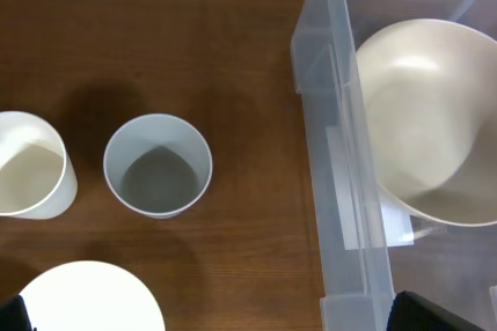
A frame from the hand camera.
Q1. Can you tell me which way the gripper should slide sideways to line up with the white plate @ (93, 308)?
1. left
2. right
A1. 1. left

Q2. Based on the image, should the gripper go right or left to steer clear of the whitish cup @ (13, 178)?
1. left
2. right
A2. 2. right

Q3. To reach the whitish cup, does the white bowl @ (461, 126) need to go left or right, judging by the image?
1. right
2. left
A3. 2. left

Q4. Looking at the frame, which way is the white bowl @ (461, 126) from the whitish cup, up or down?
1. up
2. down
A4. 1. up

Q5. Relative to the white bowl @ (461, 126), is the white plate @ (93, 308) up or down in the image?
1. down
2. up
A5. 1. down

